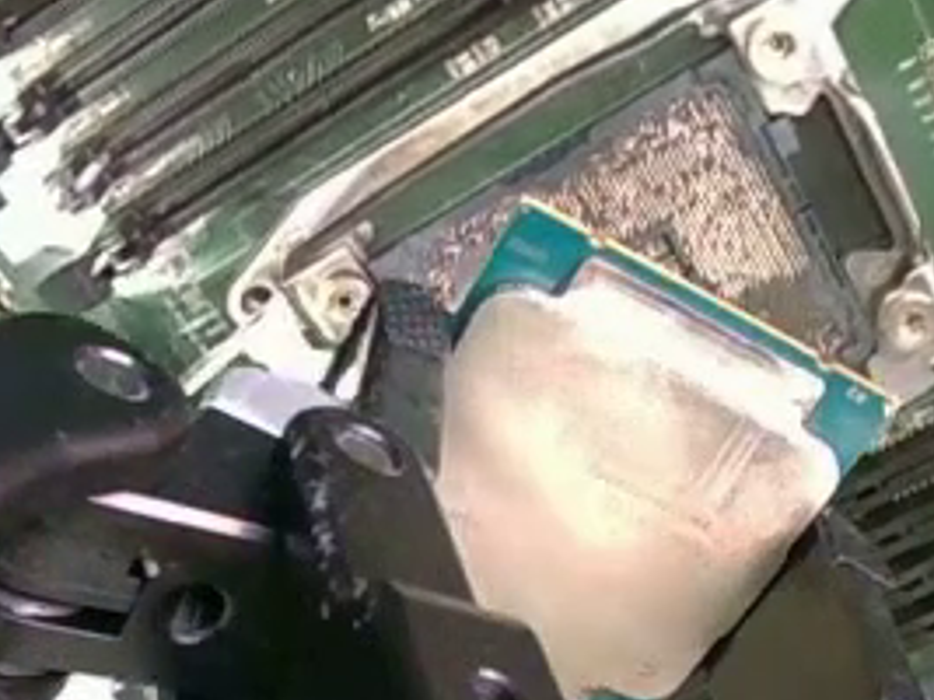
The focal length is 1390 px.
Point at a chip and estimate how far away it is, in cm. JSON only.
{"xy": [638, 470], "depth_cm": 13.8}
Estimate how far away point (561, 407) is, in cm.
13.7
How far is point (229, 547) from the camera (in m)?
0.104
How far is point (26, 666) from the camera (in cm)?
9.8
